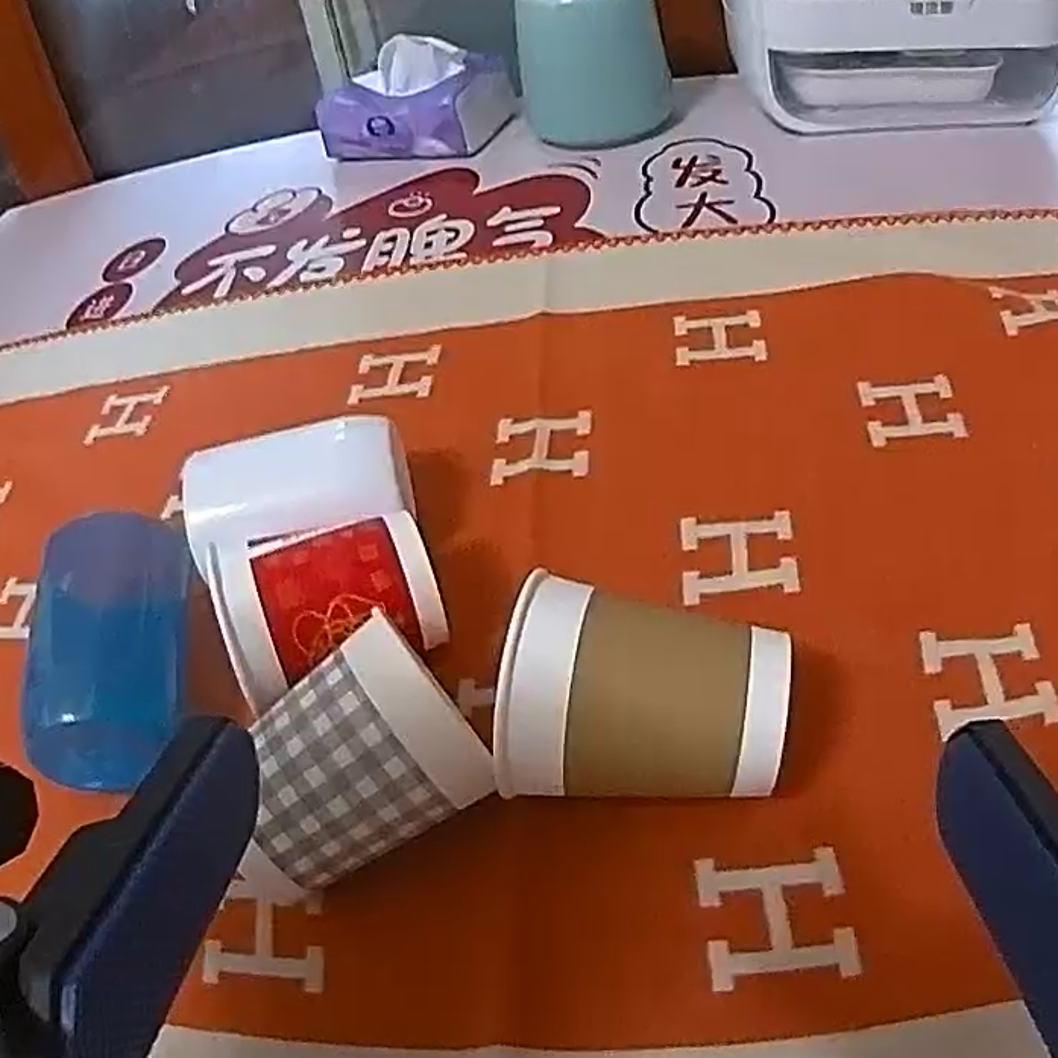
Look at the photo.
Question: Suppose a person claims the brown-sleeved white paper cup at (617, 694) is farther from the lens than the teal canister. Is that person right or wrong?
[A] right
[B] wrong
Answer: B

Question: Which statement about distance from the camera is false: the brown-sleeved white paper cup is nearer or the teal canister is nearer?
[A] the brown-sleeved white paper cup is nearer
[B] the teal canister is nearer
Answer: B

